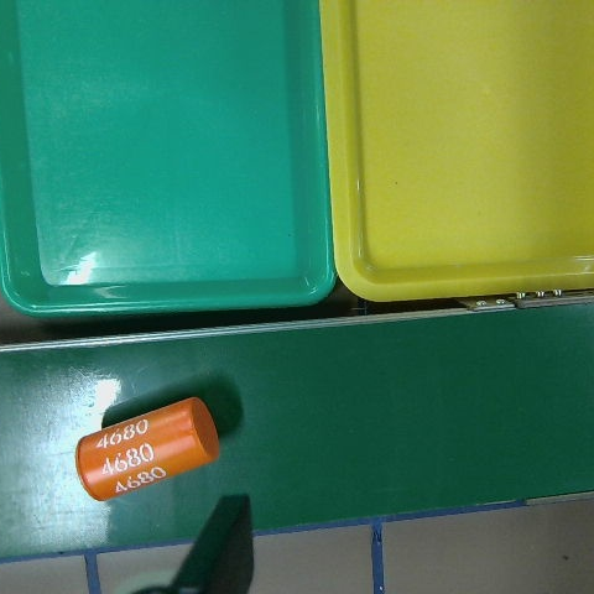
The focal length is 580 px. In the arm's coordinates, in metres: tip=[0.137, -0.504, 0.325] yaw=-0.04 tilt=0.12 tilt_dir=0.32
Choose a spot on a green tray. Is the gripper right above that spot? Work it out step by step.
Green tray: pixel (156, 160)
Going straight down, the gripper lands at: (359, 353)
Error right in the picture ≈ -0.149 m
Error up in the picture ≈ 0.148 m
Picture right, in the arm's axes = (cos(yaw), sin(yaw)) = (cos(-0.04), sin(-0.04)) = (0.999, -0.040)
Picture up, in the arm's axes = (-sin(yaw), cos(yaw)) = (0.040, 0.999)
Move = error right × picture right + error up × picture up = -0.149 × (0.999, -0.040) + 0.148 × (0.040, 0.999) = (-0.143, 0.154) m
New position = tip + move = (0.137, -0.504) + (-0.143, 0.154) = (-0.006, -0.350) m
Length of the move = √((-0.143)² + 0.154²) = 0.210 m
Lined up (within 0.02 m)? 0.210 ≥ 0.02, so no
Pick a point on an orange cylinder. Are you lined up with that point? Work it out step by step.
Orange cylinder: pixel (136, 452)
Going straight down, the gripper lands at: (359, 353)
Error right in the picture ≈ -0.152 m
Error up in the picture ≈ -0.058 m
Picture right, in the arm's axes = (cos(yaw), sin(yaw)) = (cos(-0.04), sin(-0.04)) = (0.999, -0.040)
Picture up, in the arm's axes = (-sin(yaw), cos(yaw)) = (0.040, 0.999)
Move = error right × picture right + error up × picture up = -0.152 × (0.999, -0.040) + (-0.058) × (0.040, 0.999) = (-0.154, -0.052) m
New position = tip + move = (0.137, -0.504) + (-0.154, -0.052) = (-0.017, -0.556) m
Length of the move = √((-0.154)² + (-0.052)²) = 0.163 m
Lined up (within 0.02 m)? 0.163 ≥ 0.02, so no
